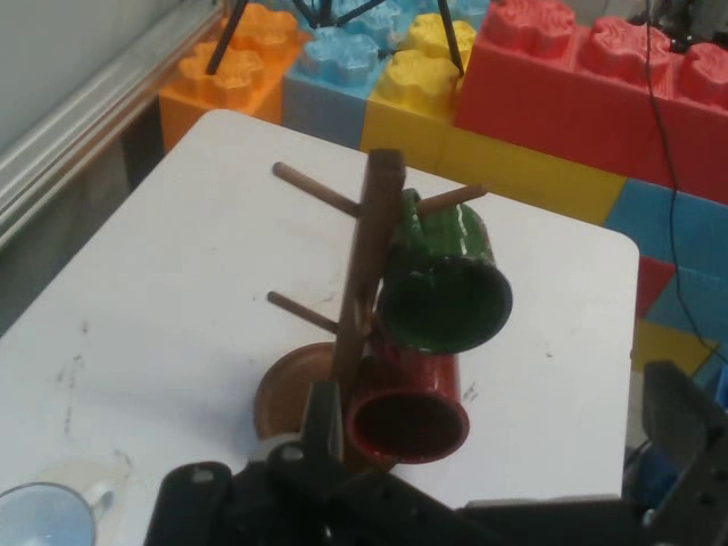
**Locate a white mug and estimate the distance from the camera (inches).**
[46, 518], 19.8 inches

**Guess how far point [709, 247] is from the lens.**
45.8 inches

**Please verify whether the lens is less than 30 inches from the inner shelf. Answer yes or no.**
The camera can't see the inner shelf from here.

